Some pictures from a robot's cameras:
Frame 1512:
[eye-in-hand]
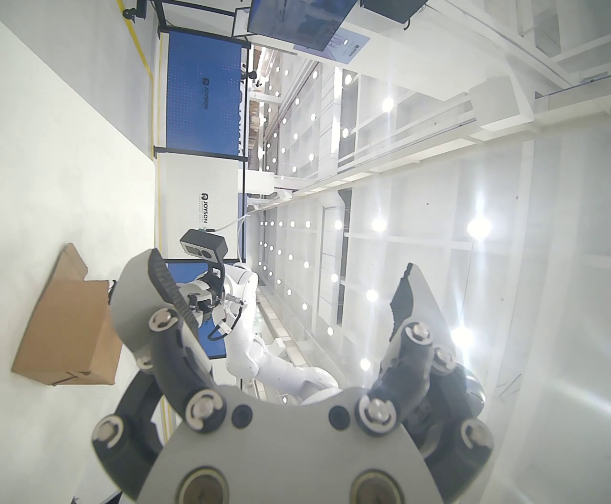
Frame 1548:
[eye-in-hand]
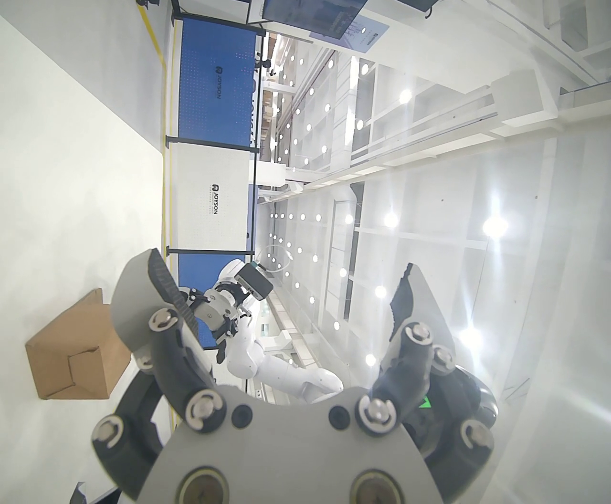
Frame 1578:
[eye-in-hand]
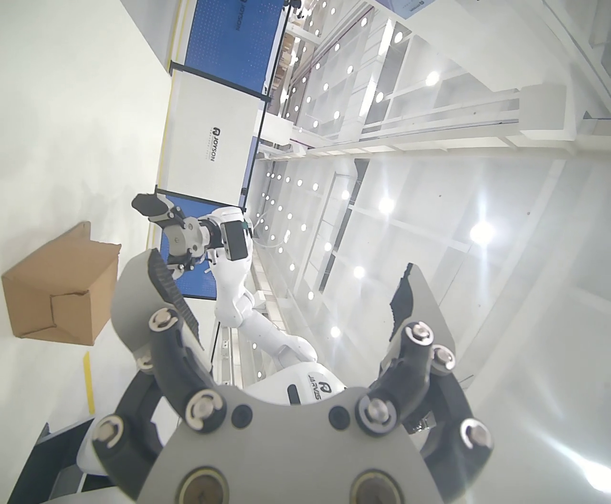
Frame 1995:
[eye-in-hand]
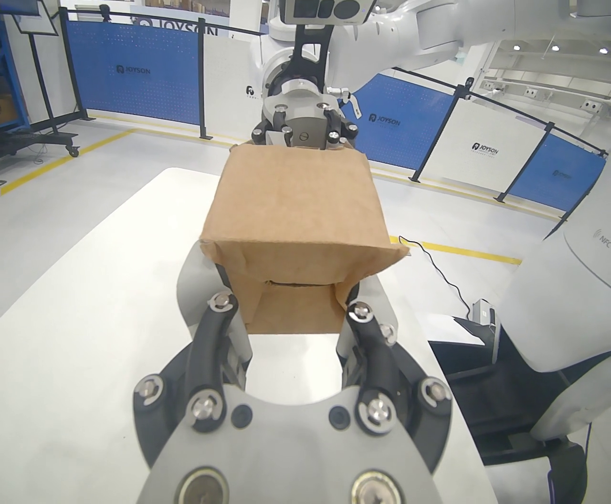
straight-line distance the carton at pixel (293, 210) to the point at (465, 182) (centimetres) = 418
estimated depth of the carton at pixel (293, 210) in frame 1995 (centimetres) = 10
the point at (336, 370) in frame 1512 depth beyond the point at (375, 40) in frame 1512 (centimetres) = 315
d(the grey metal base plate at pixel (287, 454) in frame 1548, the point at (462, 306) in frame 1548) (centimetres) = 515
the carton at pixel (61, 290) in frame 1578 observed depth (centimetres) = 22
